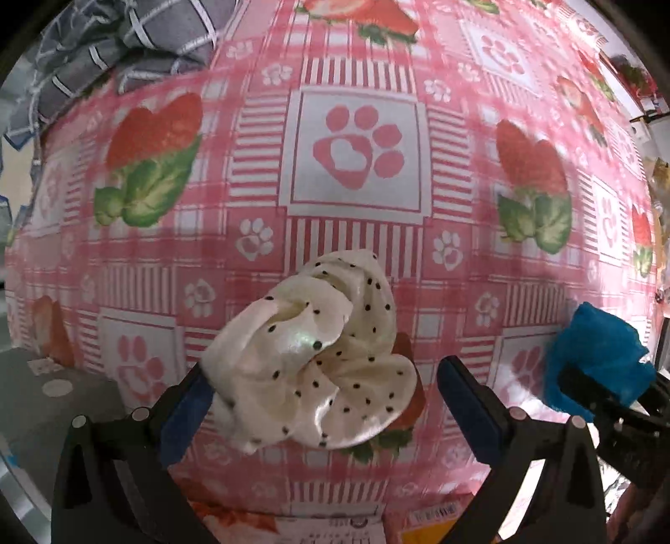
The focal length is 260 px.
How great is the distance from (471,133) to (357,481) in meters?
0.221

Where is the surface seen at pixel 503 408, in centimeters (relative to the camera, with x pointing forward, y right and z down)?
(6.6, 6.0, 4.2)

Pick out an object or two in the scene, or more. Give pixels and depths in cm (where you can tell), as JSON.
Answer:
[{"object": "pink strawberry tablecloth", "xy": [356, 146], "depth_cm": 11.2}, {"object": "printed packet", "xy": [335, 522]}, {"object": "grey checked cloth", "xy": [122, 50]}]

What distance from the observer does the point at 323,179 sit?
0.370 feet

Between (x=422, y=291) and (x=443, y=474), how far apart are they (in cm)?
13.4

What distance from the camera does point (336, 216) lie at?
115 mm

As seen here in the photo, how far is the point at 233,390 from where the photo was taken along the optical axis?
0.228 ft

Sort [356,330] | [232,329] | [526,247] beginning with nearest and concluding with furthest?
[232,329] → [356,330] → [526,247]

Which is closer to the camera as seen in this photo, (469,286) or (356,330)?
(356,330)

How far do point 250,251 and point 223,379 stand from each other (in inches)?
2.47

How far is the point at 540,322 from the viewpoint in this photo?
0.123 metres

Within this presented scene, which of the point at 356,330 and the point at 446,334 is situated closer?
the point at 356,330

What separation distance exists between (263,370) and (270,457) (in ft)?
0.302

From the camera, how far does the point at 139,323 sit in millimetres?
116

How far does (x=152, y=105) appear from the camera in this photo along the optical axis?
0.343 ft

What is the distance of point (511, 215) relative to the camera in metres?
0.117

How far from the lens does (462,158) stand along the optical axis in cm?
11.3

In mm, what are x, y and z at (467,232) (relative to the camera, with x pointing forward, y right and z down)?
(117, 72, -27)
